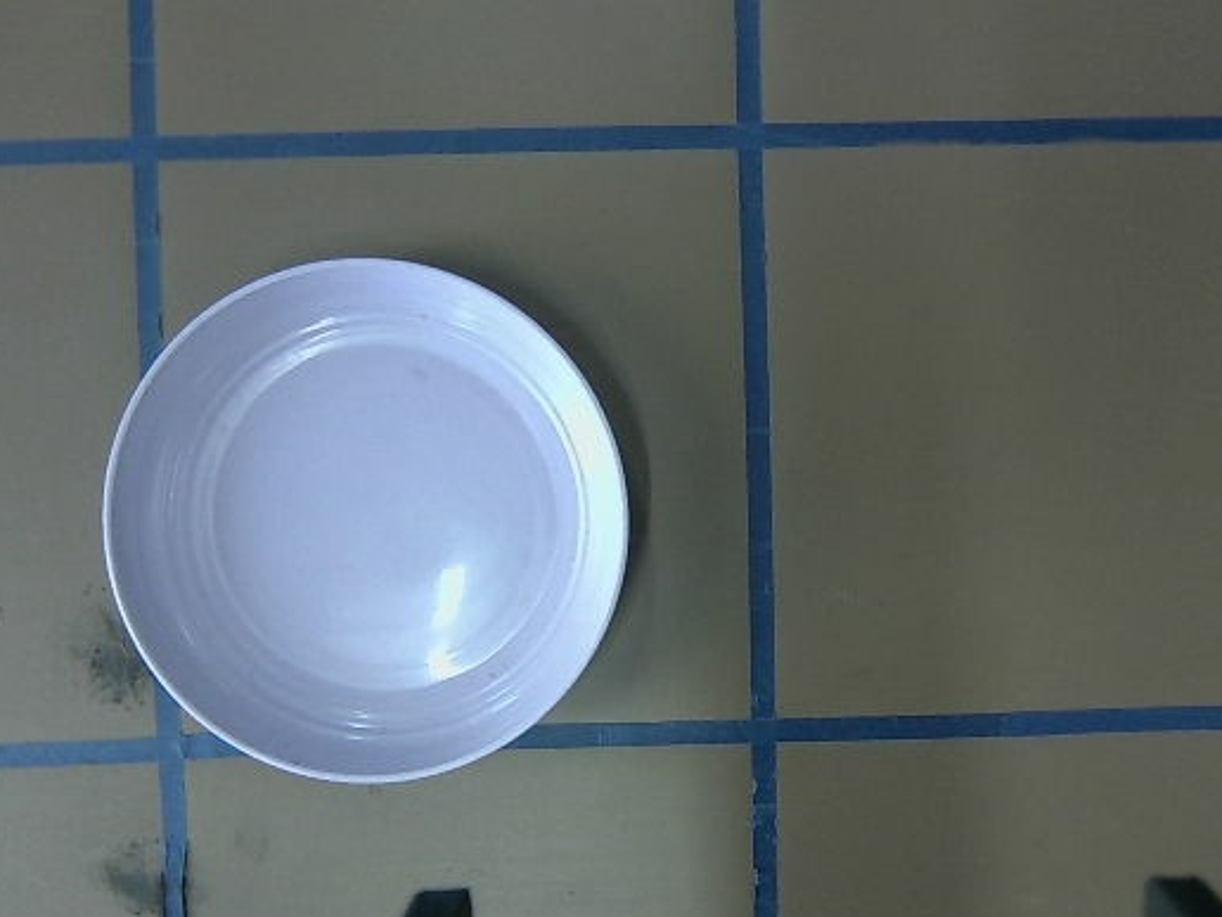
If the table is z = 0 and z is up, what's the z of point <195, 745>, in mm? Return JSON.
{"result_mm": 0}
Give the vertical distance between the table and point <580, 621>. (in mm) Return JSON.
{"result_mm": 15}
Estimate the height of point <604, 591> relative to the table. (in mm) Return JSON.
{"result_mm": 18}
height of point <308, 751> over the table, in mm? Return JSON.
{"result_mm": 22}
